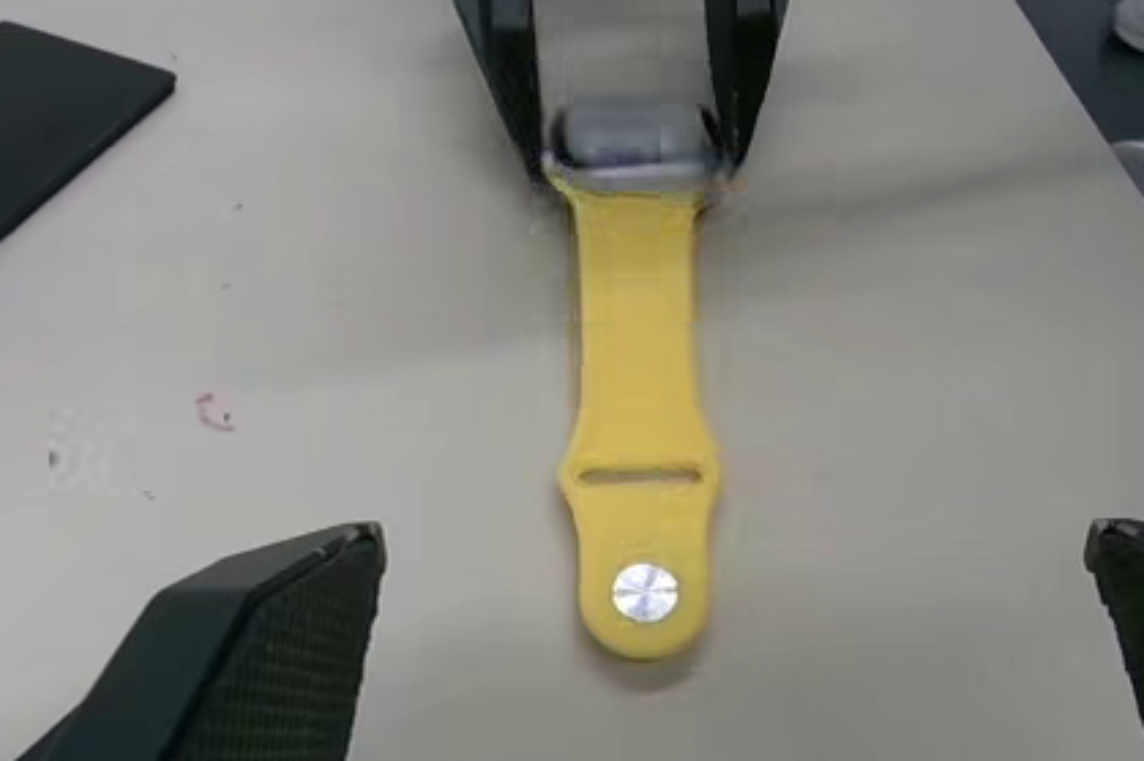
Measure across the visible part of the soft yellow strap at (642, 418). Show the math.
Actual size ~ 2.3 cm
Endpoints: (576, 420), (701, 418)
Size in pixels = sqrt((701 - 576)**2 + (420 - 418)**2) = 125 px
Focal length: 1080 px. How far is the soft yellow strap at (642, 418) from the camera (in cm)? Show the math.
Distance from the camera = focal length * actual size / size in pixels = 1080 * 2.3 / 125 = 19.9 cm
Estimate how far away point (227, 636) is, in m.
0.071
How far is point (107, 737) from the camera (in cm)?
6.3
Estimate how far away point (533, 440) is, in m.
0.201
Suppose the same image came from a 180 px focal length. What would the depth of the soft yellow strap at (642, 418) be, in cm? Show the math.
Distance from the camera = focal length * actual size / size in pixels = 180 * 2.3 / 125 = 3.3 cm
